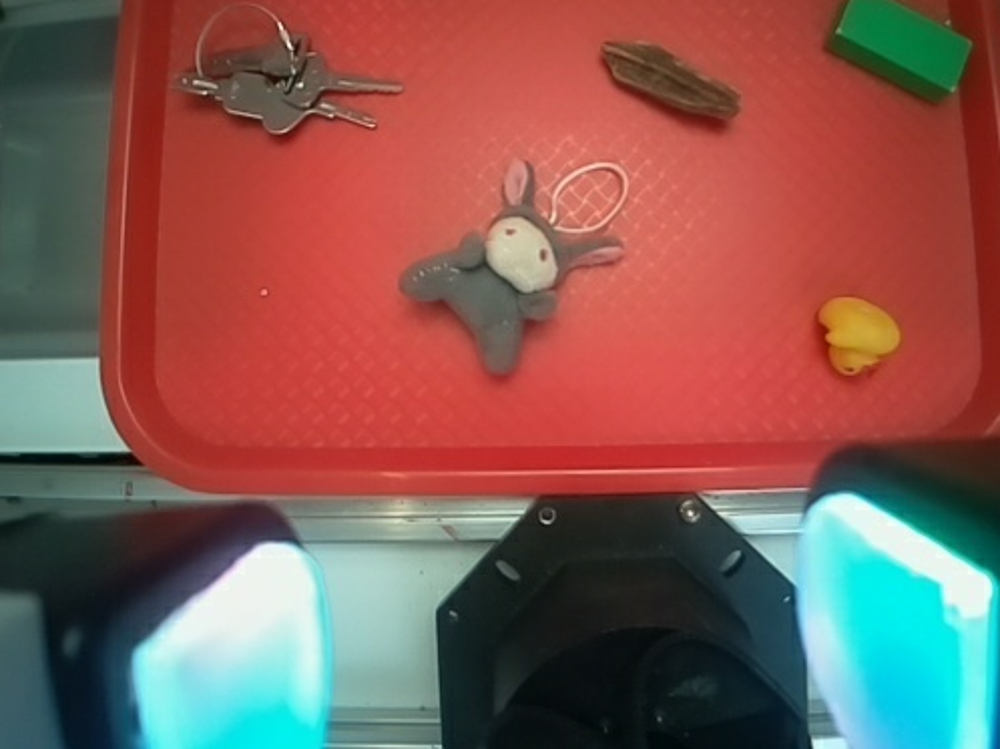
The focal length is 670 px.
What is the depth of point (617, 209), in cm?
23.1
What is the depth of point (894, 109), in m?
0.240
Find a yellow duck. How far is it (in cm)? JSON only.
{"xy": [858, 334], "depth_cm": 22.1}
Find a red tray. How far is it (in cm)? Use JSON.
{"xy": [561, 402], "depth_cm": 22.9}
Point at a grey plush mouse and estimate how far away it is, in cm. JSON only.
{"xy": [501, 272], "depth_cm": 21.2}
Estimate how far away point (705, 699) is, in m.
0.155
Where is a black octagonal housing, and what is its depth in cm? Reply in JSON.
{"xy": [629, 643], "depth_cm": 16.3}
